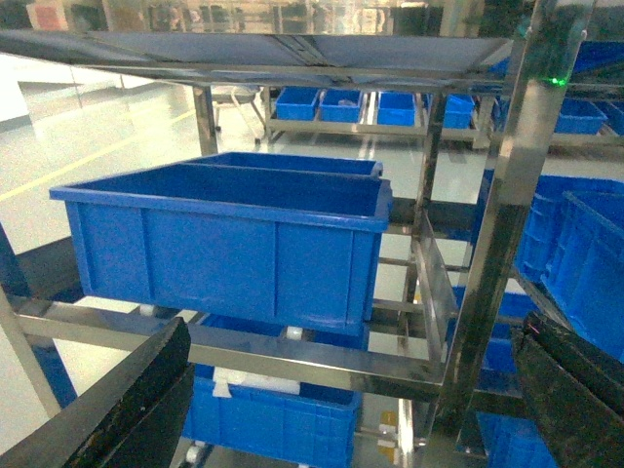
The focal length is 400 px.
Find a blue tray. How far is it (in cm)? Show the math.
Location: (256, 244)
Endpoints: (68, 214), (377, 258)
Apparent size = sqrt((377 - 68)**2 + (258 - 214)**2) = 312 px
True size ~ 44.3 cm
Depth = focal length * true size / apparent size = 400 * 44.3 / 312 = 56.8 cm
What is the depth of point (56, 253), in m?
0.660
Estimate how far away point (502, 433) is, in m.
0.734
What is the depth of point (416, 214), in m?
1.146
